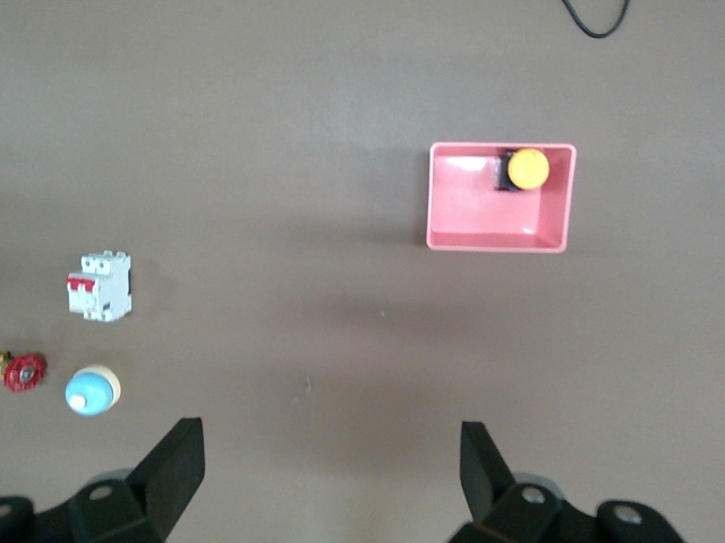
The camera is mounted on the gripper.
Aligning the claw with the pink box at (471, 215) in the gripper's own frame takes 14.0 centimeters to the right and 8.6 centimeters up.
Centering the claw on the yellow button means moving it 18.0 centimeters to the right and 13.7 centimeters up.
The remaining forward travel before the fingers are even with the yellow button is 30.0 centimeters.
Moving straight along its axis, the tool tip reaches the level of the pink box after 36.4 centimeters.
